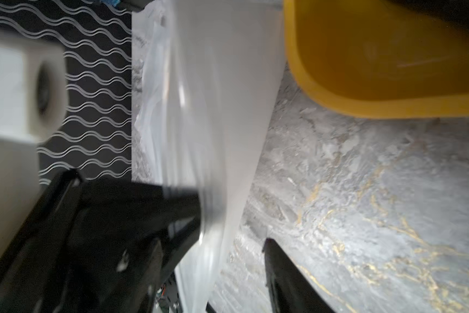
Query: How far should you strafe to line up with the yellow bin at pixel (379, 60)?
Result: 12.3 centimeters right
Query: Tool tip moves 12 centimeters along its heading. Still short of the yellow bin afterwards?
Result: No
Query: In the wrist image, what vertical offset does the yellow bin have from the end effector's pointing axis?
Result: 8.0 centimeters up
